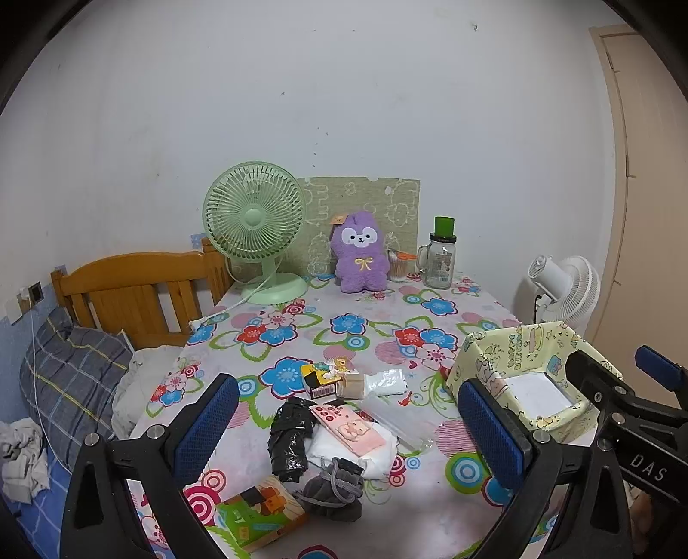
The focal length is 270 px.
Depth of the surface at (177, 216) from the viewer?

0.659 meters

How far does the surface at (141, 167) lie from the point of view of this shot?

0.571 meters

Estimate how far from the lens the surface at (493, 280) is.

0.848 meters

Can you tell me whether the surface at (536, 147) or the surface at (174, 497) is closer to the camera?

The surface at (174, 497)

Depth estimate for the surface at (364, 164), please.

0.666 meters

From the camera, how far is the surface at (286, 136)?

0.610 meters

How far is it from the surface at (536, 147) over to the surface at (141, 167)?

1.340 meters

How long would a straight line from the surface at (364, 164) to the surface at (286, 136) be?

0.234 meters

